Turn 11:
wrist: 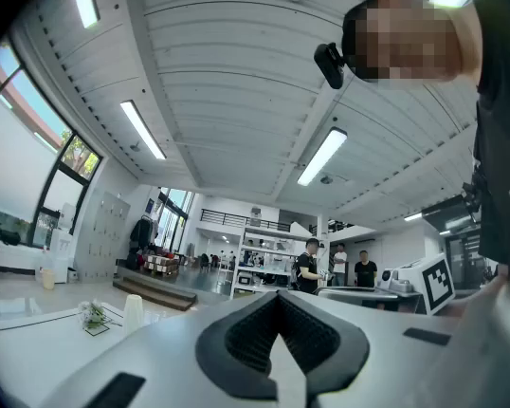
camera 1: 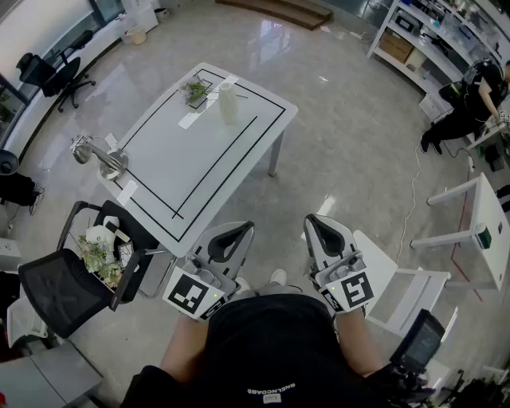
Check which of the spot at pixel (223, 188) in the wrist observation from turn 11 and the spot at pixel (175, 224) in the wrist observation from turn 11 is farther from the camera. The spot at pixel (175, 224) in the wrist observation from turn 11.
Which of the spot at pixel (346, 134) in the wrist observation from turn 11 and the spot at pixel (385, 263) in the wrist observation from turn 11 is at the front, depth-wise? The spot at pixel (346, 134) in the wrist observation from turn 11.
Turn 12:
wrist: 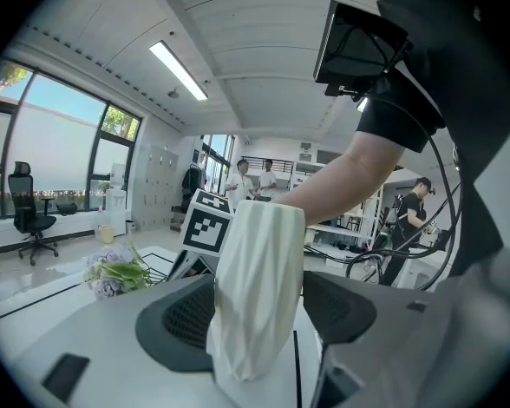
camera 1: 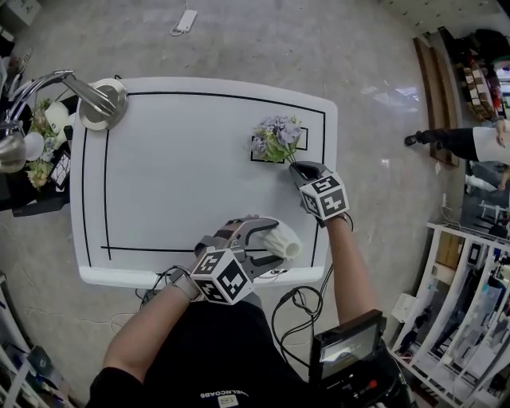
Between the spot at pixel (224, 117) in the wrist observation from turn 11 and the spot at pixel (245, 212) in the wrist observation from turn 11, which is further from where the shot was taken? The spot at pixel (245, 212) in the wrist observation from turn 11.
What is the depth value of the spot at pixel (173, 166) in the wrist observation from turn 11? Approximately 3.10 m.
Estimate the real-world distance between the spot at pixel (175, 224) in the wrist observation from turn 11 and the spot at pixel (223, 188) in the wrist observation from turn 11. Approximately 3.54 m.
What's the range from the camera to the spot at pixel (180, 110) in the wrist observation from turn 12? Approximately 2.43 m.
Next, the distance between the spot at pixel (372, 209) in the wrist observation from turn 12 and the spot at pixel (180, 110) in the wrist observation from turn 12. Approximately 4.88 m.
